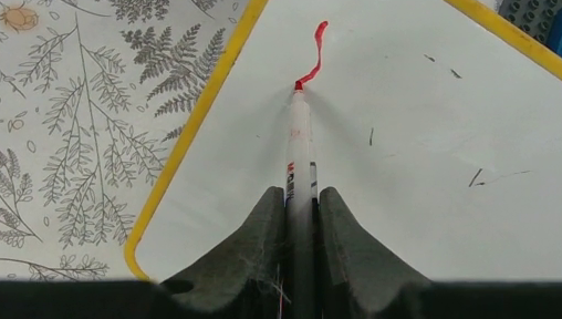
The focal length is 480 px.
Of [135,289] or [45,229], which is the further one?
[45,229]

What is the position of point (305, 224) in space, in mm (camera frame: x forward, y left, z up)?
(132, -7, -18)

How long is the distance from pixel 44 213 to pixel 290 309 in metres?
0.231

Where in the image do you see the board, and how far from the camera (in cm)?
(495,167), 18.7 cm

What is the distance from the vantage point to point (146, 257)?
0.827 ft

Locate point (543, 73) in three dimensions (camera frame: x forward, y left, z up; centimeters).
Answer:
(16.5, -9.4, 3.1)

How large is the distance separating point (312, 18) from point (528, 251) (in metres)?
0.132

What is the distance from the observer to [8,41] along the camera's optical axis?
0.311m

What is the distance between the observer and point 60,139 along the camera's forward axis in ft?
0.992

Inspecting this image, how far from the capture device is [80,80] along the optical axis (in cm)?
31.5

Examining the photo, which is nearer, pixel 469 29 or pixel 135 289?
pixel 135 289

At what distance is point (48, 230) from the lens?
0.942 ft

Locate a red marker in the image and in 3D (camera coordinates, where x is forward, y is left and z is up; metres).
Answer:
[300,145], at (0.160, -0.007, 0.005)

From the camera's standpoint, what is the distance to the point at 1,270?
0.277 m

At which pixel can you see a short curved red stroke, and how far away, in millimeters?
[320, 33], 175 millimeters

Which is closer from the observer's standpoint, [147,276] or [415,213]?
[415,213]

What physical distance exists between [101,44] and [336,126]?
20.4 centimetres

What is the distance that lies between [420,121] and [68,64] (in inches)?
9.35

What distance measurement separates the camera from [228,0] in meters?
0.355

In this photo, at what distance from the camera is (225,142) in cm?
20.7
